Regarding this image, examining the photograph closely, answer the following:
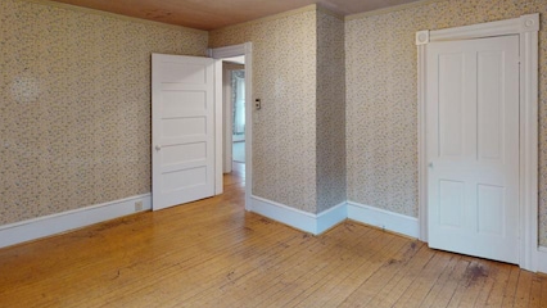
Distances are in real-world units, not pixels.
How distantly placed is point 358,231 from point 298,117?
1.45m

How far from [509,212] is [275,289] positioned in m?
2.06

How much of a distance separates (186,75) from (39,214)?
7.39ft

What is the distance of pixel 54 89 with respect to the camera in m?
3.82

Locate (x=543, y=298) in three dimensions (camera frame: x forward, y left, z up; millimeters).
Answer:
(2090, -1955, -1048)

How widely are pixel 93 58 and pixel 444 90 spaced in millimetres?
3900

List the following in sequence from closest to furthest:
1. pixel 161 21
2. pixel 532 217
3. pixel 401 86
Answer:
pixel 532 217
pixel 401 86
pixel 161 21

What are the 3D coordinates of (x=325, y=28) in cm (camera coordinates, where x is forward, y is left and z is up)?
(339, -59, 140)

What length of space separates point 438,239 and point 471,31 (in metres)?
1.99

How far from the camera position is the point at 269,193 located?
4120 millimetres

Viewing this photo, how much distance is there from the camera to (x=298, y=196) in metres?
3.72

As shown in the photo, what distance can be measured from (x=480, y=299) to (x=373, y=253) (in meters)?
1.00

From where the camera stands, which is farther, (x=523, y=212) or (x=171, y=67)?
(x=171, y=67)

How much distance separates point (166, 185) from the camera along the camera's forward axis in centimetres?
466

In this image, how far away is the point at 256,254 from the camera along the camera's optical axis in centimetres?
318

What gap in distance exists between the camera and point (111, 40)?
410cm

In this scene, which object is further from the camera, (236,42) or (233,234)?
(236,42)

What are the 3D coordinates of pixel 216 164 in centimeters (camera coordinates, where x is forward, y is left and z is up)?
(514, 81, -14)

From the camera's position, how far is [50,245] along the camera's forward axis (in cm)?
369

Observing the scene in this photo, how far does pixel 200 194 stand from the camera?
16.4 feet

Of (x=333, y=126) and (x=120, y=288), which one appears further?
(x=333, y=126)

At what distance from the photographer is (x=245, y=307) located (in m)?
2.40

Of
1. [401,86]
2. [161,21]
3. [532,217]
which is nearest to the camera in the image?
[532,217]
